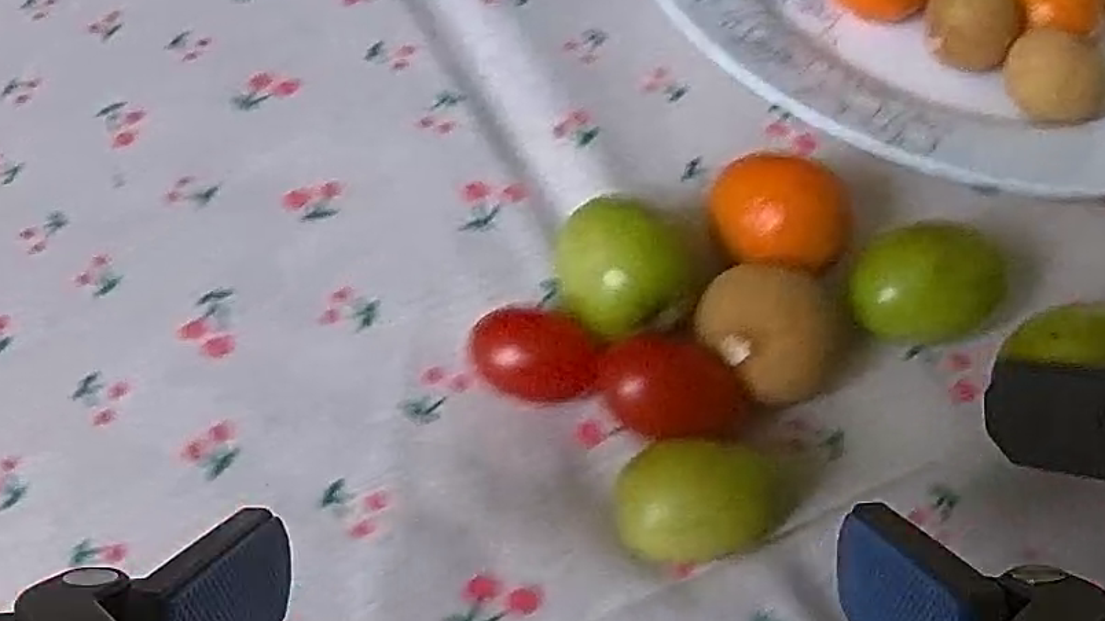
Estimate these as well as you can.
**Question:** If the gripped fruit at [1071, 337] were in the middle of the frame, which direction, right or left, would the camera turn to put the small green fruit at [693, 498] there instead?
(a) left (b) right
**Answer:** a

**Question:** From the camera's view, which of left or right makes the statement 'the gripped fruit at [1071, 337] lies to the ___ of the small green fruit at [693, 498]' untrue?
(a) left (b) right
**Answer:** a

